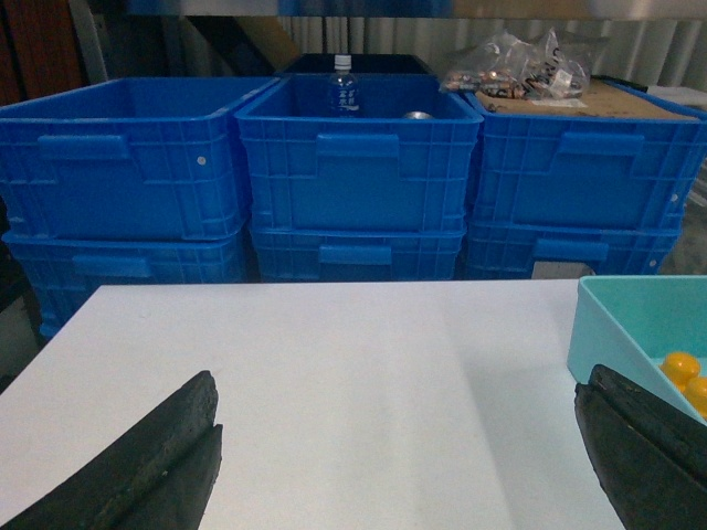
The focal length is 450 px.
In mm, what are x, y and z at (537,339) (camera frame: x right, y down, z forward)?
(198, 73, 510)

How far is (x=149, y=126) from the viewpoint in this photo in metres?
0.515

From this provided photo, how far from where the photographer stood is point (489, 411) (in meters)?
0.415

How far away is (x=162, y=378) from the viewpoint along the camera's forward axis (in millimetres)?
456

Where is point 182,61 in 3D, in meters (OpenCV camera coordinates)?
(-0.475, -0.565, 1.164)

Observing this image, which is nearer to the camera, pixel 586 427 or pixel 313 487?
pixel 586 427

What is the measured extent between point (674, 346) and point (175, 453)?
532 millimetres

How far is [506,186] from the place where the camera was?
0.639 m

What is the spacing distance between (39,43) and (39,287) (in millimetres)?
493

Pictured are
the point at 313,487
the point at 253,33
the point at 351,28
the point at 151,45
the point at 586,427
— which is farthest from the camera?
the point at 351,28

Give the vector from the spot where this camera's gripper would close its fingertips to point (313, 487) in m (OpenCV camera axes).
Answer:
(-0.048, 0.143, 0.248)

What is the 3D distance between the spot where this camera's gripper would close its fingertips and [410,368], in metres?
0.378

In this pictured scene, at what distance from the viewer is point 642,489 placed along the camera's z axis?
0.083 meters

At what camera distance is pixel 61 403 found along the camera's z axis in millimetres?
424

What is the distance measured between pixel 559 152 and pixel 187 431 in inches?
24.43

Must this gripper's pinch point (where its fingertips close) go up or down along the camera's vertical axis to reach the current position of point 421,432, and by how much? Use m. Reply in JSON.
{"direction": "down", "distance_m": 0.115}

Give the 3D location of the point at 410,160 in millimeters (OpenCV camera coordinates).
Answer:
(60, -151, 582)

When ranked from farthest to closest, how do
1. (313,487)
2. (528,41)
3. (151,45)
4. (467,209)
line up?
(151,45) → (528,41) → (467,209) → (313,487)

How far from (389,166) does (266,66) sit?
36.79 inches

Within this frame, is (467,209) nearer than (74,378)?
No

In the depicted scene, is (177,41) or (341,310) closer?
(341,310)

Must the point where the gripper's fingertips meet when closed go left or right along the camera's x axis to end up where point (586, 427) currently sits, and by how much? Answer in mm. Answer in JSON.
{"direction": "right", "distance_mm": 43}

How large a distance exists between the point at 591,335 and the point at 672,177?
0.355m

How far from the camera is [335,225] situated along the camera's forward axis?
63.3 centimetres

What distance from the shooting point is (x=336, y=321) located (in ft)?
1.762

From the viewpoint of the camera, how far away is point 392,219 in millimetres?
628

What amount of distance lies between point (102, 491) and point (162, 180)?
0.550m
